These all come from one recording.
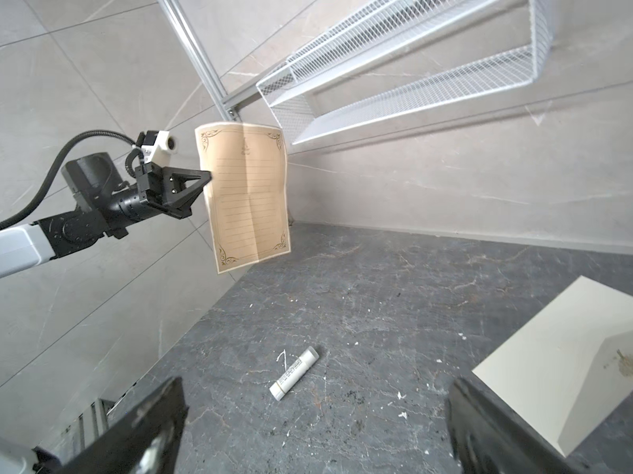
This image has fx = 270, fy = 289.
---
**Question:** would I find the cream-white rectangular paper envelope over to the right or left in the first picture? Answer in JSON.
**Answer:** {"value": "right"}

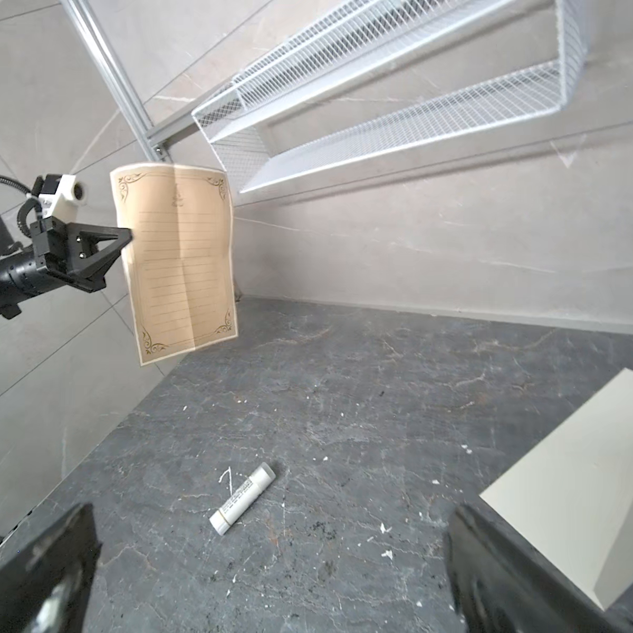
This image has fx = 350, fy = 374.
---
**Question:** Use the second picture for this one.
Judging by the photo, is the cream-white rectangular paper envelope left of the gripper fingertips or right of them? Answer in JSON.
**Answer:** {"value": "right"}

